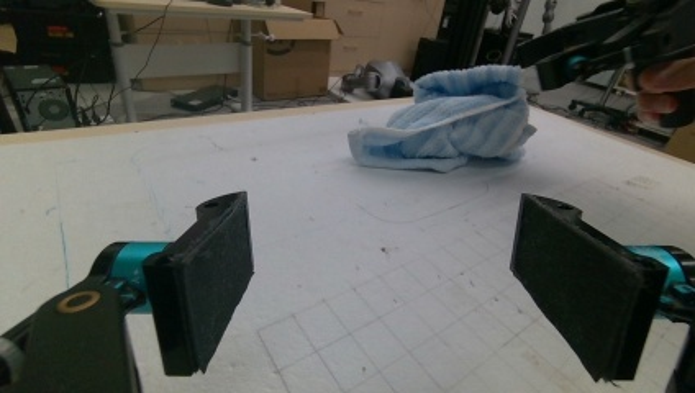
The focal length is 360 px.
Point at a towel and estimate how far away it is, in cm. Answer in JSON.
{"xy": [458, 126], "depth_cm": 34.2}
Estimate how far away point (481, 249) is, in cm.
25.4
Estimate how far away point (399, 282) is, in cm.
21.6
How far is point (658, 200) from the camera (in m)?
0.365
